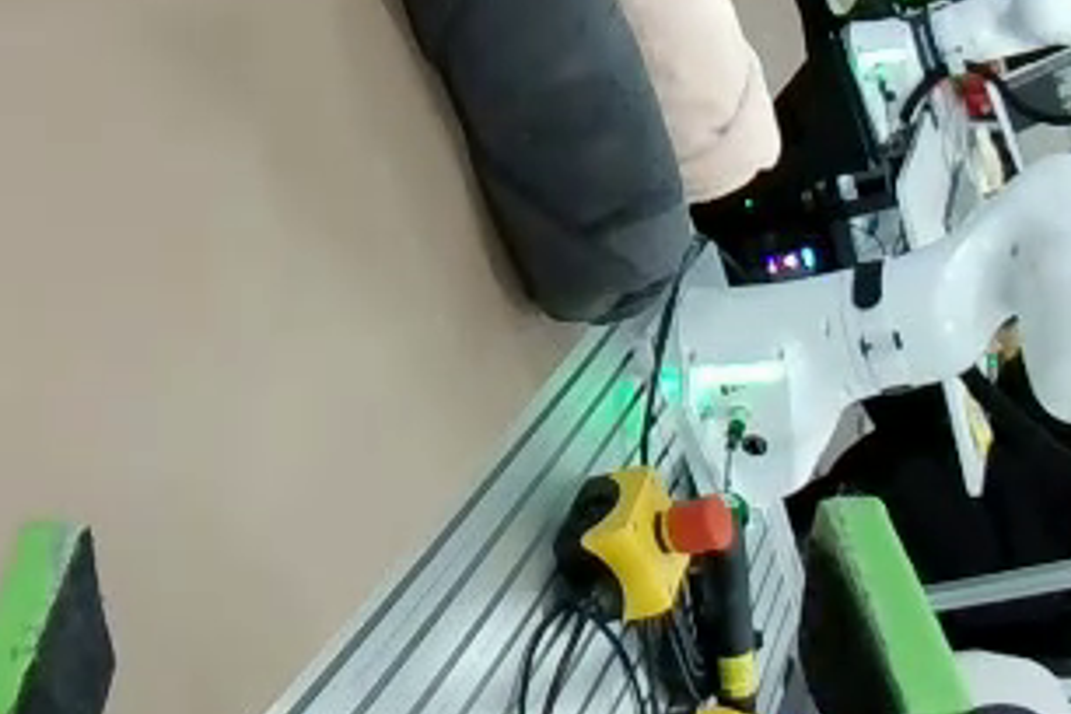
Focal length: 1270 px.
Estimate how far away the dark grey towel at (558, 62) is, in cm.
51.7
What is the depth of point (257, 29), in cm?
42.0
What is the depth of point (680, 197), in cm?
52.0
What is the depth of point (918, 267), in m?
0.978
